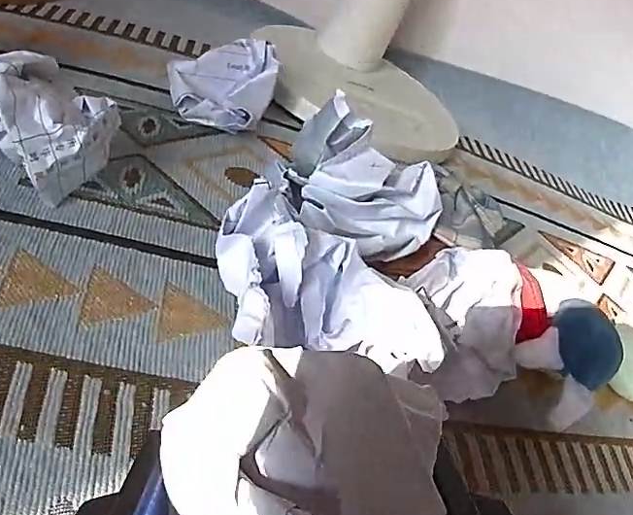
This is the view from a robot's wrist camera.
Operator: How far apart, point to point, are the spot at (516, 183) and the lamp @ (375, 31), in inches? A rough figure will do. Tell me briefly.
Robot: 6 inches
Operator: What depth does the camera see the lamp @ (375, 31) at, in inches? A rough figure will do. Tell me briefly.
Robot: It's 16 inches away.
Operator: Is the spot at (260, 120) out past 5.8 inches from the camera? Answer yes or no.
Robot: yes
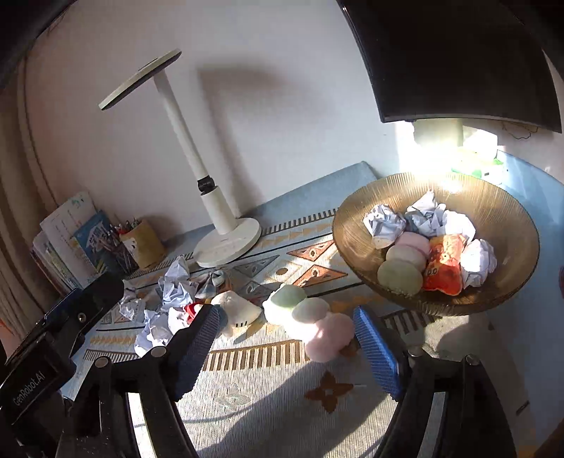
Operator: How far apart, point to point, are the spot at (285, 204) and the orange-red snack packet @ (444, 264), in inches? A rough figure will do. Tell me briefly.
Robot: 14 inches
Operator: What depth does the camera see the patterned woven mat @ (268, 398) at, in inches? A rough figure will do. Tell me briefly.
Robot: It's 7 inches away.
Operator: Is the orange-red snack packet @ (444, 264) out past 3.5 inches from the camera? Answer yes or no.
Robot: yes
